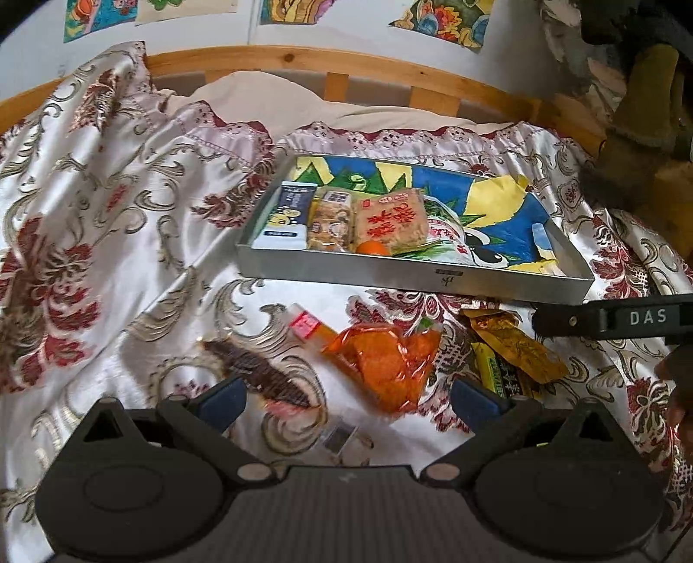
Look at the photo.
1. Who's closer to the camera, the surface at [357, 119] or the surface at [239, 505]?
the surface at [239, 505]
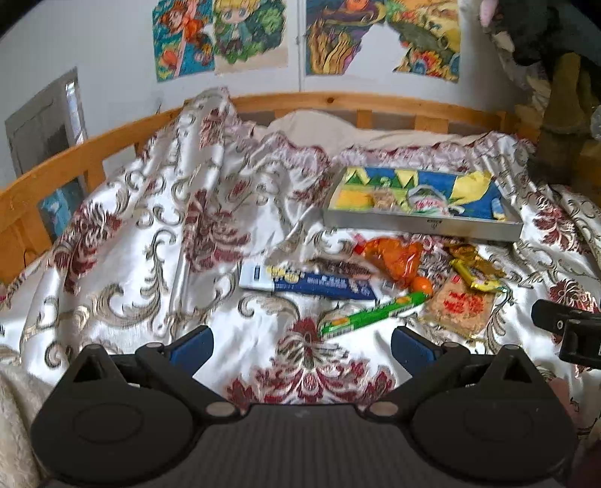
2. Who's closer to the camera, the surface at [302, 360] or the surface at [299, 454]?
the surface at [299, 454]
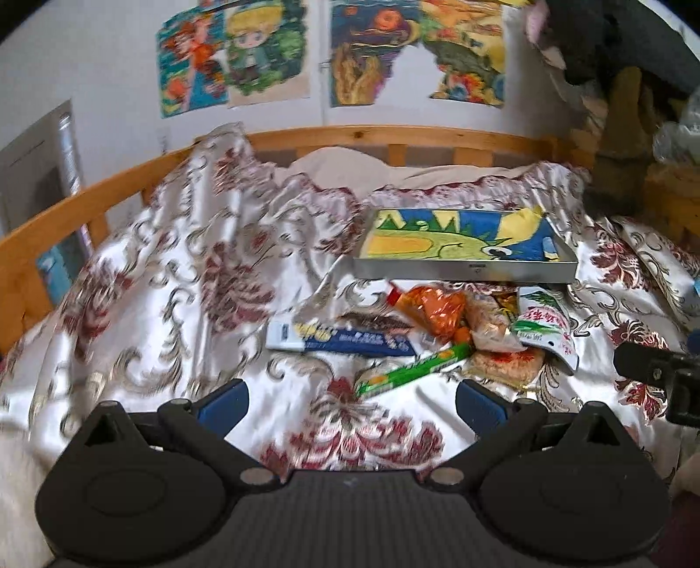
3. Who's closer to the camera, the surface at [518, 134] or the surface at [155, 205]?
the surface at [155, 205]
